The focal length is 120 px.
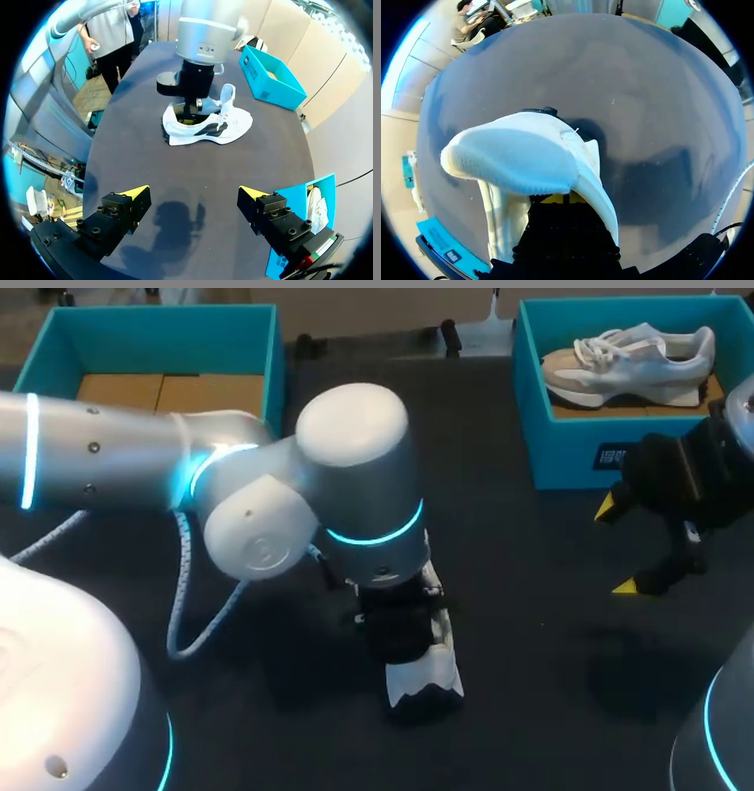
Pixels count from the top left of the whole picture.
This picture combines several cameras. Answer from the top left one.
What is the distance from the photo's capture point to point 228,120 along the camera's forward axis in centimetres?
33.4

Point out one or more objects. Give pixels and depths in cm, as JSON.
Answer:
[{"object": "shoe", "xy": [229, 125], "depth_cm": 34.3}]

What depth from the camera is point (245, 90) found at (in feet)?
1.684

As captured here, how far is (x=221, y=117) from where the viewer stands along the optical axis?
1.042 feet

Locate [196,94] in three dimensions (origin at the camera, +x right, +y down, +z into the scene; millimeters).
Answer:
(4, -103, 242)

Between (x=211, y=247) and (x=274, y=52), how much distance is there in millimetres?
2549

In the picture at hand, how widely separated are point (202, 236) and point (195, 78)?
381mm

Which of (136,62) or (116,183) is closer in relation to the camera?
(116,183)

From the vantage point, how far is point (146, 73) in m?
0.493

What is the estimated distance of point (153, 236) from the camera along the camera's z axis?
0.816 ft

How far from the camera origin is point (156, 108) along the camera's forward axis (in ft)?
1.346

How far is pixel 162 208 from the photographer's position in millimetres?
287

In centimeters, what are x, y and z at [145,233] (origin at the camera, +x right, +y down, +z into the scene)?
(-13.3, 24.6, 24.9)

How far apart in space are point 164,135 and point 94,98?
74.50 inches

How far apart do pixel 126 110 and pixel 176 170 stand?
28.9 centimetres

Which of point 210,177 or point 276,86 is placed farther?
point 276,86

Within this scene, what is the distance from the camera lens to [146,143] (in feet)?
1.163
